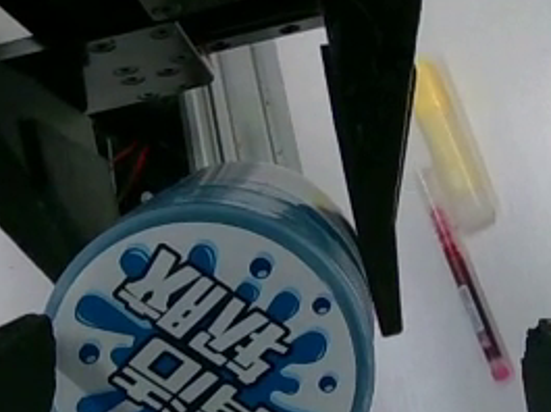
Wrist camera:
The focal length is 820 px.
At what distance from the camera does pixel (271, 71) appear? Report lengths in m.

Roughly 0.611 m

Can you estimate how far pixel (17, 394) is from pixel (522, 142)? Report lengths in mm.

Roughly 411 mm

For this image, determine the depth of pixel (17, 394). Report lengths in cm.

Roughly 13.5 cm

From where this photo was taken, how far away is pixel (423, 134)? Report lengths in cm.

Roughly 51.8 cm

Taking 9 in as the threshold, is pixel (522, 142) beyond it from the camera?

Yes

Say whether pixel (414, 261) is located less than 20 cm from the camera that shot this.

No

